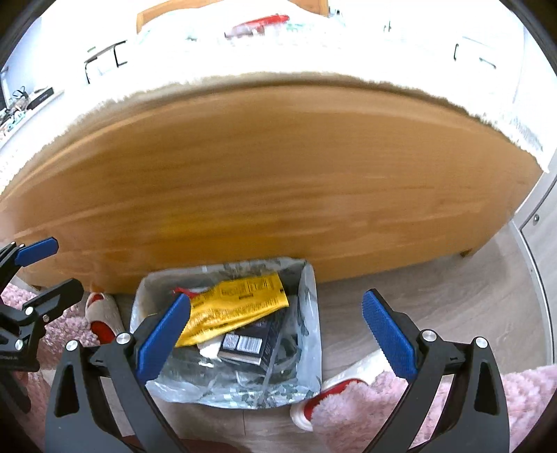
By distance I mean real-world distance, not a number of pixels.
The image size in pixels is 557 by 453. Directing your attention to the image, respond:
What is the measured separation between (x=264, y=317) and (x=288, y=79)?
0.850 ft

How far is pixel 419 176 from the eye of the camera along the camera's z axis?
19.2cm

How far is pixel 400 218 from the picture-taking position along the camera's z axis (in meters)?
0.253

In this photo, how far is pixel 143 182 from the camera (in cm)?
16.6

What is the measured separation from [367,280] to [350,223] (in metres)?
0.276

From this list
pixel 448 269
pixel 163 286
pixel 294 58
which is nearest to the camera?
pixel 294 58

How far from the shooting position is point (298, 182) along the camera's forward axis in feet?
0.626

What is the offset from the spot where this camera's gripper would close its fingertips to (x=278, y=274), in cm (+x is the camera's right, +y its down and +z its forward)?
(0.1, 2.6, 17.4)

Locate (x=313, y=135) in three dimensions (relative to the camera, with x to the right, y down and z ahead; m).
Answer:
(0.028, -0.073, 0.152)

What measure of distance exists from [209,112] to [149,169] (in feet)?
0.246

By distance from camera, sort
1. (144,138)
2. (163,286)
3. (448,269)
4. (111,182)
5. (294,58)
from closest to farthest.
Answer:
(294,58) < (144,138) < (111,182) < (163,286) < (448,269)

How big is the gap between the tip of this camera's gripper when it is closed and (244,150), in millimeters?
106

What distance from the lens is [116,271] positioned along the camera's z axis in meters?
0.292

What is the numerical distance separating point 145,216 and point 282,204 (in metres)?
0.148

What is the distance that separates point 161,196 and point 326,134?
0.517 feet

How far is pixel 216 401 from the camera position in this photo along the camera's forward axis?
0.190 meters

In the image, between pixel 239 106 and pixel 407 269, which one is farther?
pixel 407 269

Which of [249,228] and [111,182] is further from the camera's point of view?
[249,228]

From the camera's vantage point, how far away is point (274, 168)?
17.5 cm

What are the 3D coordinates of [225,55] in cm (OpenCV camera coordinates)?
(-3.7, -12.4, 11.1)

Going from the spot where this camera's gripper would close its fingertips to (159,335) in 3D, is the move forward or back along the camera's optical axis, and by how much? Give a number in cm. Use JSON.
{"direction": "back", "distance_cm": 5.5}

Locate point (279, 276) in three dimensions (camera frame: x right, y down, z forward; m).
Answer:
(0.003, 0.066, 0.305)

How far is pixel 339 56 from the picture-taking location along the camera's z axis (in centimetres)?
11.4

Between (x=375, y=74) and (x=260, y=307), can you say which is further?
(x=260, y=307)

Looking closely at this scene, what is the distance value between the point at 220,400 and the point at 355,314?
33.1cm

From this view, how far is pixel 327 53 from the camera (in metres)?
0.114

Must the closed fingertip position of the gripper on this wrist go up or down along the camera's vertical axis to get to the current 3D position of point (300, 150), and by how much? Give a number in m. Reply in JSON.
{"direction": "up", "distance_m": 0.101}
